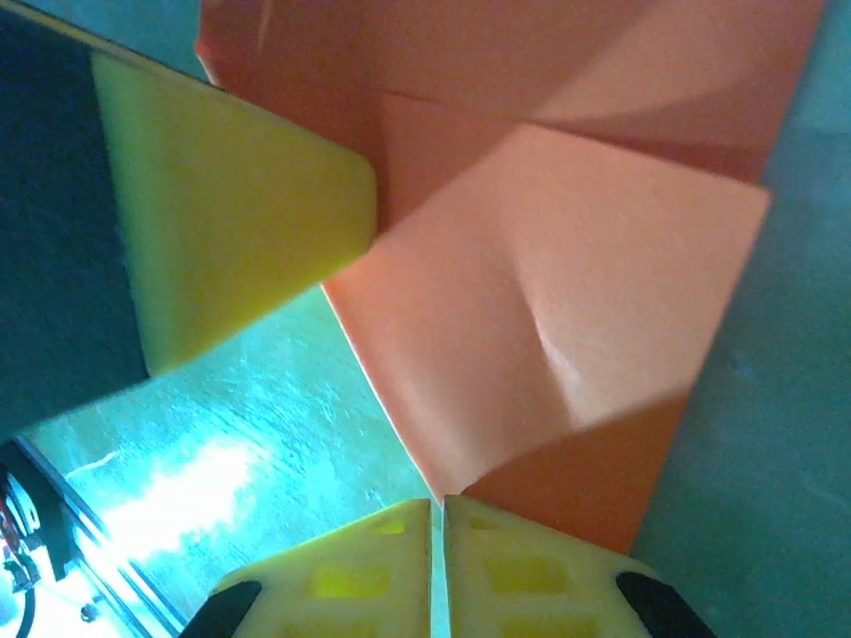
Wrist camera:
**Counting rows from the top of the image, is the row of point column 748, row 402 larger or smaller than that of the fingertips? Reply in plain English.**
The row number is smaller for point column 748, row 402.

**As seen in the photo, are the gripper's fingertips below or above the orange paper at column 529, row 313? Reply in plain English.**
The gripper's fingertips appear below the orange paper at column 529, row 313 in the photo.

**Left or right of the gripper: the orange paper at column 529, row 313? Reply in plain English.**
To center on the orange paper at column 529, row 313, the arm must translate right.

